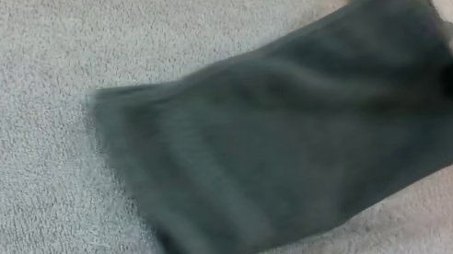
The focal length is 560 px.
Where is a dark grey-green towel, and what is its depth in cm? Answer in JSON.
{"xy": [246, 156], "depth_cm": 40.3}
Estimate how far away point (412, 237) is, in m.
0.48
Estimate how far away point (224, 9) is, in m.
0.46
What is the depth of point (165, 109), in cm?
38.7
